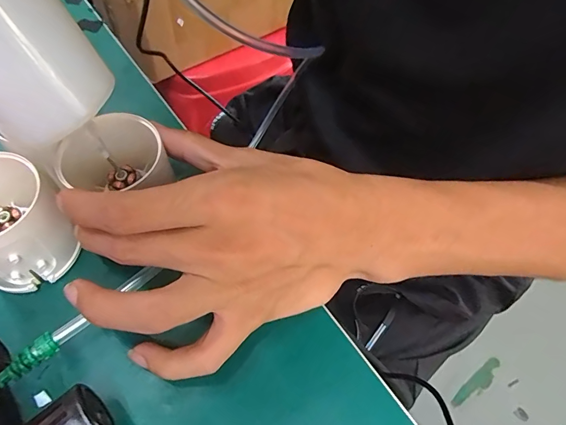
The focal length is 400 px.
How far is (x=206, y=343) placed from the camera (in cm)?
17.5

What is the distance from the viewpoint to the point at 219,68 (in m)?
0.698

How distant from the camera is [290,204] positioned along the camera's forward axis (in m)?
0.181

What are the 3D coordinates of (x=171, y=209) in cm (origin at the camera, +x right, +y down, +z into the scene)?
(-4.5, -0.1, 15.9)

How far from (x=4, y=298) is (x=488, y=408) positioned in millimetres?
942

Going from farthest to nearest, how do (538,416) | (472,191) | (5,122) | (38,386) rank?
(538,416), (472,191), (38,386), (5,122)

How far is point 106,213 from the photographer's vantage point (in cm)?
15.5

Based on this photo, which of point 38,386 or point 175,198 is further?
point 38,386

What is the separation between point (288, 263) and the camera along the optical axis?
0.183 metres

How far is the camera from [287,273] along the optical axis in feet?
0.607

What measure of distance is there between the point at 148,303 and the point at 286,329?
0.076 meters

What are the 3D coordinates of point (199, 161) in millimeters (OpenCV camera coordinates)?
(-44, -27, 207)

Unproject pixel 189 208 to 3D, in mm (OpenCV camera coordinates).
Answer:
(-38, -2, 161)

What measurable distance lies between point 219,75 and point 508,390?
871 mm

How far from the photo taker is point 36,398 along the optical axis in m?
0.175

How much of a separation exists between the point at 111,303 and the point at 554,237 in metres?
0.209

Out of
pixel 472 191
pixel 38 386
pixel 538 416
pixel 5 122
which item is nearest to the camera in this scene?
pixel 5 122

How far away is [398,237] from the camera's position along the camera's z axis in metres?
0.205

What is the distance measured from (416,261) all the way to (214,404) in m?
0.121

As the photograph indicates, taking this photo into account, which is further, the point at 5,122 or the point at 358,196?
the point at 358,196

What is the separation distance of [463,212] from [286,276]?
0.094 meters

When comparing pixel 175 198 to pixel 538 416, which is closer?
pixel 175 198

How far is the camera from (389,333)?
35.5 centimetres
